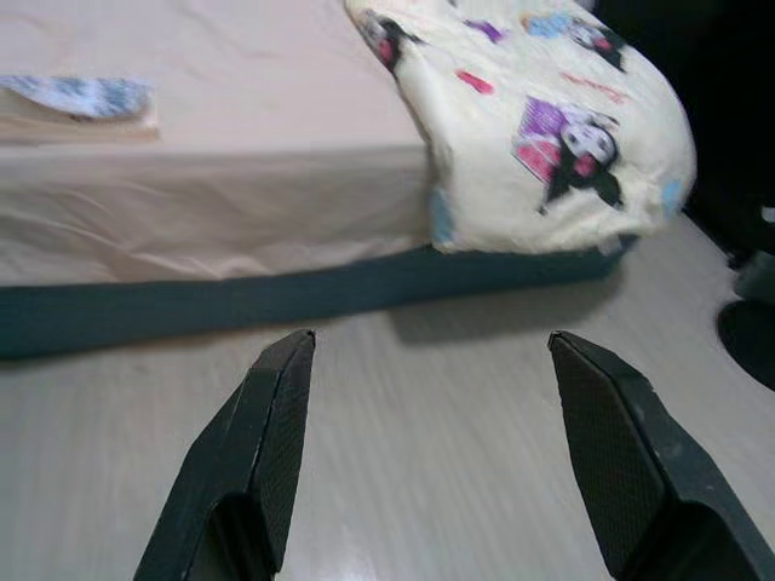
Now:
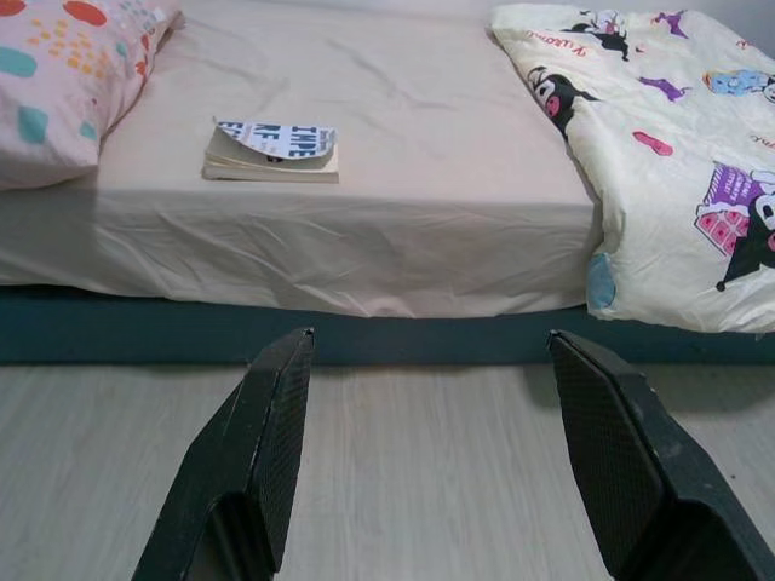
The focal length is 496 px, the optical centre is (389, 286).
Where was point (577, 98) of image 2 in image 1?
[403, 40]
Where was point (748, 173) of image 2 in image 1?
[556, 106]
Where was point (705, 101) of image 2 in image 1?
[522, 42]
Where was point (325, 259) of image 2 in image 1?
[159, 224]
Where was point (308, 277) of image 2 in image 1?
[143, 245]
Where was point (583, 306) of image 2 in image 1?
[430, 243]
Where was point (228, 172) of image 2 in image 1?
[23, 135]
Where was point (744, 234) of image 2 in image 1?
[555, 161]
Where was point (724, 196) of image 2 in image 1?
[537, 128]
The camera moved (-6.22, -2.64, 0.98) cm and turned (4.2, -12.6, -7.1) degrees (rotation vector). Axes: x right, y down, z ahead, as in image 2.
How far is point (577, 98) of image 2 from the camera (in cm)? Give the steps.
In image 1: (403, 40)
Lens distortion: small
Corrected for the turn = (403, 40) rotated by (-4.2, 12.6, 7.1) degrees = (541, 86)
Parallax in x = 541 - 577 = -36 px
Pixels from centre = 541 - 389 = 152 px
Depth = (focal length * move right - pixels from centre * move ahead) / parallax = (496 * (-6.22) - 152 * 0.98) / (-36) = (-3085.12 - 148.96) / (-36) = -3234.08 / (-36) = 89.8 cm
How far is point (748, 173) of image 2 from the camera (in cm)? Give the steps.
In image 1: (556, 106)
Lens distortion: small
Corrected for the turn = (556, 106) rotated by (-4.2, 12.6, 7.1) degrees = (705, 160)
Parallax in x = 705 - 748 = -43 px
Pixels from centre = 705 - 389 = 316 px
Depth = (focal length * move right - pixels from centre * move ahead) / parallax = (496 * (-6.22) - 316 * 0.98) / (-43) = (-3085.12 - 309.68) / (-43) = -3394.8 / (-43) = 78.9 cm
